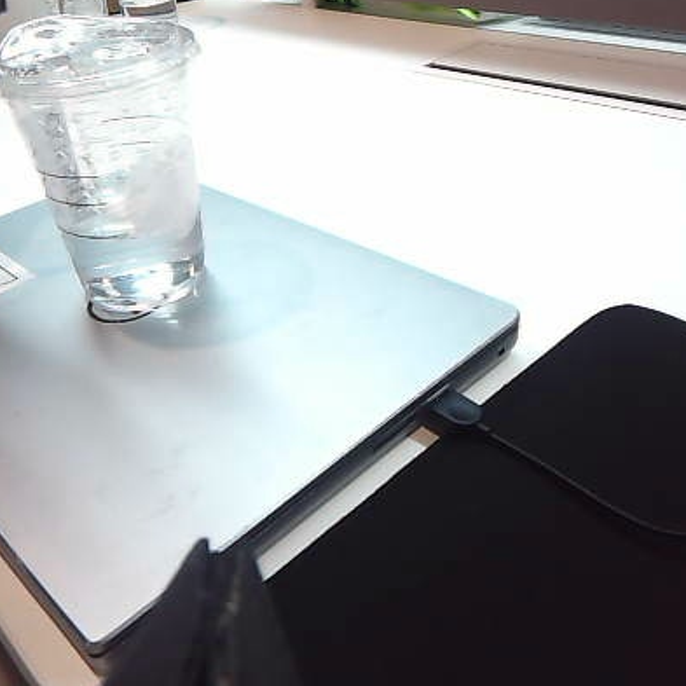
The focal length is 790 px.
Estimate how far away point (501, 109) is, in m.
0.64
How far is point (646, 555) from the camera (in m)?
0.26
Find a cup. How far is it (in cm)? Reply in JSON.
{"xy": [107, 147], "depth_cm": 33.9}
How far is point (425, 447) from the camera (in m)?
0.31
